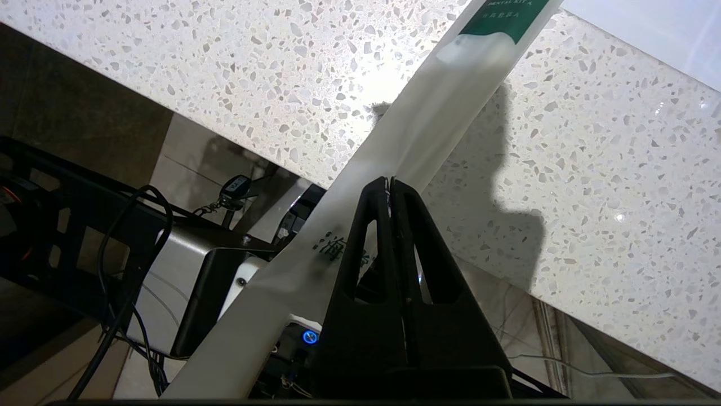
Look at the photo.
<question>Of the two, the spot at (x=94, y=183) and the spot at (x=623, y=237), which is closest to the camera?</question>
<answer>the spot at (x=623, y=237)</answer>
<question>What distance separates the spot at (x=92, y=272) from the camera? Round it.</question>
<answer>0.40 m</answer>
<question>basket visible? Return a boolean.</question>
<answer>false</answer>
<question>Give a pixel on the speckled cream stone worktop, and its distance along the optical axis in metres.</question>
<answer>(x=563, y=186), 0.18 m</answer>
